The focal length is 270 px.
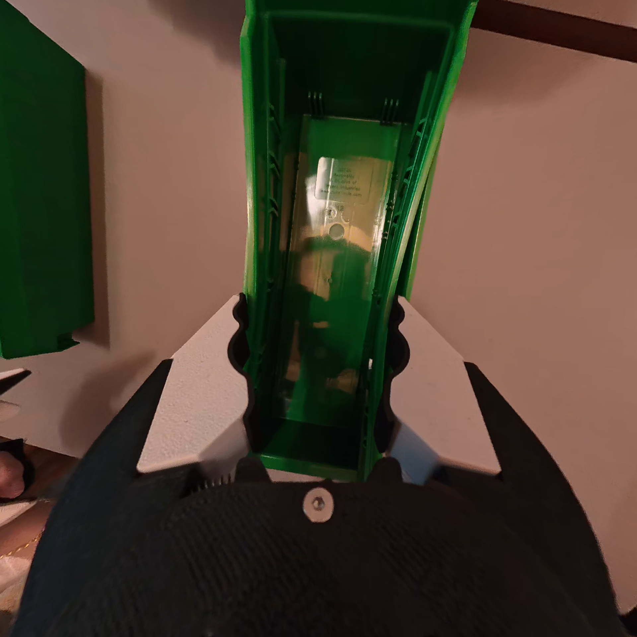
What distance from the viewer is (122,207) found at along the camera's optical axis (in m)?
0.29

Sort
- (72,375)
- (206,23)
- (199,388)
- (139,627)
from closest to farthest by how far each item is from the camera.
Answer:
(139,627) → (199,388) → (206,23) → (72,375)

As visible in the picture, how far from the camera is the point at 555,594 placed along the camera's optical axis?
0.04 metres

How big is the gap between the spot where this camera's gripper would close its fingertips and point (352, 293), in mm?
58

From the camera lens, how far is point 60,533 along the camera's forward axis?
4.9 cm

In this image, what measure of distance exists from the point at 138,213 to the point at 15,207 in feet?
0.30

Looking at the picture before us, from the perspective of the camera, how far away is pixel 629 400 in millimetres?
289

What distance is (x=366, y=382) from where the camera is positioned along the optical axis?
0.595ft

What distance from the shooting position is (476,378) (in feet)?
0.27

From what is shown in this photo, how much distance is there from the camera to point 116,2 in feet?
0.80

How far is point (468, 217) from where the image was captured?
0.26 meters

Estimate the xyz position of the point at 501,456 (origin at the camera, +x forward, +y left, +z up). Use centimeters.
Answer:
(6.2, -4.2, -3.2)

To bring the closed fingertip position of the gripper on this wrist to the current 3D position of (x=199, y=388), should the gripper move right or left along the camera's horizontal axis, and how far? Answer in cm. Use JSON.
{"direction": "left", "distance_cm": 3.5}

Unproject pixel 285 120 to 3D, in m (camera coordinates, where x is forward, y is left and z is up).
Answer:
(0.171, 0.021, 0.126)

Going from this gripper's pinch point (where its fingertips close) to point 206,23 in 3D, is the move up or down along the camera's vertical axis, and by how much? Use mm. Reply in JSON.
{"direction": "up", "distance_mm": 252}

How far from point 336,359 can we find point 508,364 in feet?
0.69

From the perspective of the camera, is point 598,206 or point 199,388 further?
point 598,206

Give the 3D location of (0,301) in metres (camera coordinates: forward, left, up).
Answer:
(0.226, 0.269, 0.014)

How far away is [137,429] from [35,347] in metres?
0.30

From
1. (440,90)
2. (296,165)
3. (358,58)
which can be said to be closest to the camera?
(440,90)

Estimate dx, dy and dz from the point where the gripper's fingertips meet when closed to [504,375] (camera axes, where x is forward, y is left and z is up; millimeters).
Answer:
(144, -206, -77)

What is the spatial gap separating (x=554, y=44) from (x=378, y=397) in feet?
1.06

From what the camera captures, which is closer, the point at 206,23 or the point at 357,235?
the point at 357,235

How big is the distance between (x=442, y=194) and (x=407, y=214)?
0.17 meters

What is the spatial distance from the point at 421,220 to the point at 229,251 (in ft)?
0.72

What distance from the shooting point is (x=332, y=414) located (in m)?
0.22

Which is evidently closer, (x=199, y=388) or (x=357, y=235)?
(x=199, y=388)
